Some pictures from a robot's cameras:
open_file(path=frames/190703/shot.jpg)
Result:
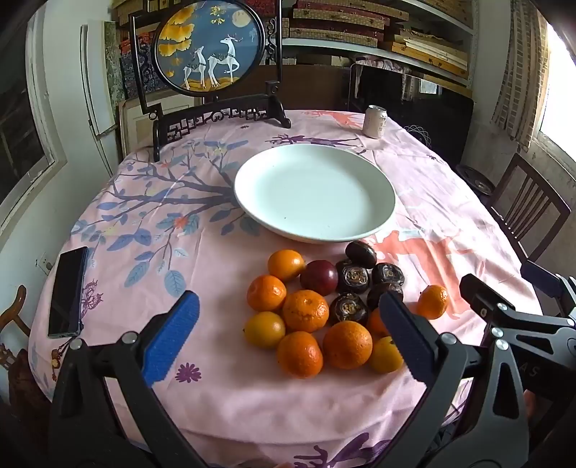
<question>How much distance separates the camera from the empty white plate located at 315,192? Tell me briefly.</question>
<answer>36.0 centimeters, roughly.</answer>
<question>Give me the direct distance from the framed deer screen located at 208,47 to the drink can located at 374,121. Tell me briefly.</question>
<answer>Approximately 49.3 centimeters.</answer>
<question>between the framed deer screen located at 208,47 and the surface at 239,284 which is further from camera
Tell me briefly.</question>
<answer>the framed deer screen located at 208,47</answer>
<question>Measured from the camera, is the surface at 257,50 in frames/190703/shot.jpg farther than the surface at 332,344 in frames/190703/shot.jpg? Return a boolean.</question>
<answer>true</answer>
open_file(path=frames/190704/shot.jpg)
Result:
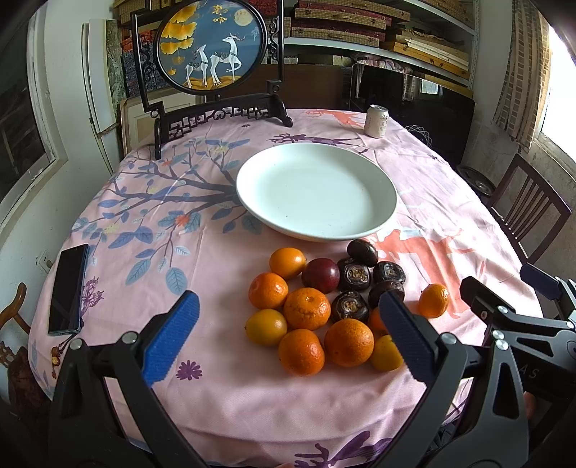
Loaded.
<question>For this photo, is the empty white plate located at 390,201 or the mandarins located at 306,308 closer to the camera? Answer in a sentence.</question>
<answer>That would be the mandarins.</answer>
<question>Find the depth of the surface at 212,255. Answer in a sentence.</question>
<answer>It's 27.0 centimeters away.</answer>
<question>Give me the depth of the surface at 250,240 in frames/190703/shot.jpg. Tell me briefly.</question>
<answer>Somewhere near 29.1 centimeters.</answer>
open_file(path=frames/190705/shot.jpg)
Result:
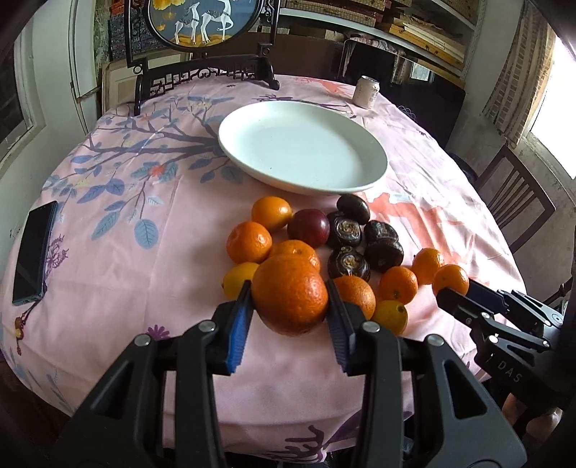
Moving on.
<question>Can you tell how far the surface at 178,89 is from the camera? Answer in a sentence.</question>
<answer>That's 46.3 centimeters.</answer>
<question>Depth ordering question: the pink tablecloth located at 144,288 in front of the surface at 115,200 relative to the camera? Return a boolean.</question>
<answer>true</answer>
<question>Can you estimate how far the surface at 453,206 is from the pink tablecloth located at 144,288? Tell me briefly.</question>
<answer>Roughly 45.9 centimeters in a straight line.</answer>
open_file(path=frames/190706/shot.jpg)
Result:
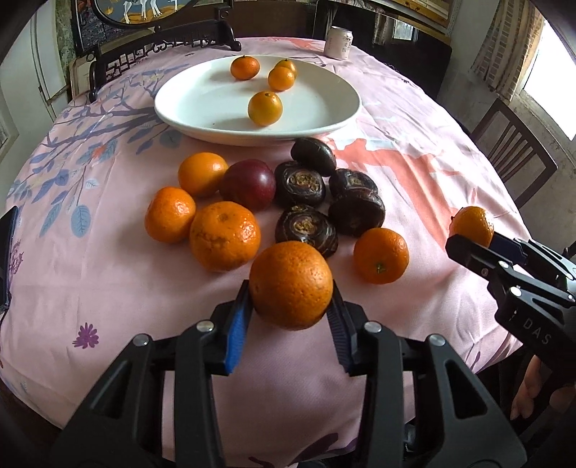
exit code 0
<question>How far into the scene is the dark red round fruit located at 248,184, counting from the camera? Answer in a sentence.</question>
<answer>It's roughly 14.3 centimeters from the lens.</answer>
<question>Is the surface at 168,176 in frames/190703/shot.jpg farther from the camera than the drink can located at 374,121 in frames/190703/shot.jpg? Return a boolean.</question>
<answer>false</answer>
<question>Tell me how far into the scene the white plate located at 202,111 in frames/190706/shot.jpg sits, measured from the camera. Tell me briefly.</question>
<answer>Somewhere near 22.5 centimeters.</answer>
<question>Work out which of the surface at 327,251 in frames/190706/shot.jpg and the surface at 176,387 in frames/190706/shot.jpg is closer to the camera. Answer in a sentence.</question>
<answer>Pretty sure it's the surface at 176,387 in frames/190706/shot.jpg.</answer>
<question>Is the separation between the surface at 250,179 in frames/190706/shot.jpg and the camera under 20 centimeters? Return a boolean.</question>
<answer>true</answer>
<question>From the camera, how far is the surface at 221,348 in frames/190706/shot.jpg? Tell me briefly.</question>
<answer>Estimated at 6.9 centimeters.</answer>
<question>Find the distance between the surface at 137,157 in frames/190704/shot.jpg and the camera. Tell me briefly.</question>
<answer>About 47.1 centimeters from the camera.</answer>
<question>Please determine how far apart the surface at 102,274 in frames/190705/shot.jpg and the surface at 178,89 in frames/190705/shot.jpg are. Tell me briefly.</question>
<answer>roughly 53.2 centimeters</answer>
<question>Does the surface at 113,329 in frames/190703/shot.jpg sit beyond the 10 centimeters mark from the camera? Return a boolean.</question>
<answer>true</answer>
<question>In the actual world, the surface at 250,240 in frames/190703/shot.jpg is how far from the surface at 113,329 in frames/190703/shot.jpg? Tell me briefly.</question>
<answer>Just about 21.9 centimeters.</answer>
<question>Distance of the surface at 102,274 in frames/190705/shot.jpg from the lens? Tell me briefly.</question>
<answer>Estimated at 16.1 centimeters.</answer>
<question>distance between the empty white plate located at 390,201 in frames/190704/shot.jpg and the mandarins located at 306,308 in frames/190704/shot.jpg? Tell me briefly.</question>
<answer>Straight line: 22.2 centimeters.</answer>
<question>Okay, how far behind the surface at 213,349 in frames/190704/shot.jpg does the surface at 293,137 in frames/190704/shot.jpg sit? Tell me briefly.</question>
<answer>Looks like 33.7 centimeters.</answer>
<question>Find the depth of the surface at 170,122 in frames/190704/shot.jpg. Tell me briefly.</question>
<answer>48.8 centimeters from the camera.</answer>
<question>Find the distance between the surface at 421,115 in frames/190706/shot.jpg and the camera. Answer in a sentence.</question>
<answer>It's 30.4 centimeters away.</answer>
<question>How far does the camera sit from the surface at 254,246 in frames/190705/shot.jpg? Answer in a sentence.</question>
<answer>That's 18.0 centimeters.</answer>
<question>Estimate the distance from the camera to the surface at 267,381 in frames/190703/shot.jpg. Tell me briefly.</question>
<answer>16.7 centimeters from the camera.</answer>
